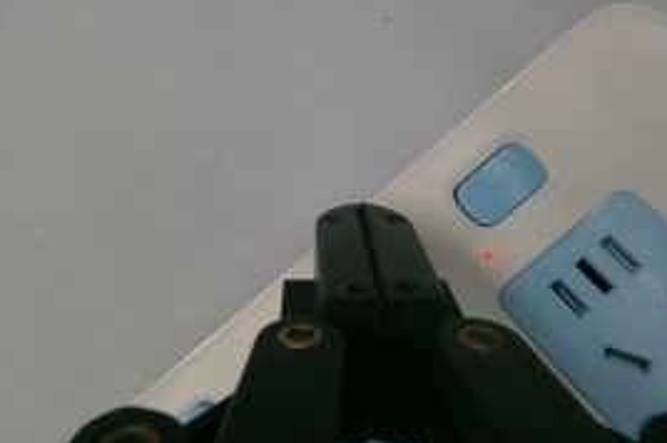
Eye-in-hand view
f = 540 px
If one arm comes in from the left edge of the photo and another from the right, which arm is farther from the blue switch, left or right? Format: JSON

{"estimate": "left"}

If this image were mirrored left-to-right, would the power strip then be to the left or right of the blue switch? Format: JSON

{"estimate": "left"}

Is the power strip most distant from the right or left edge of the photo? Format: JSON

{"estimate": "left"}

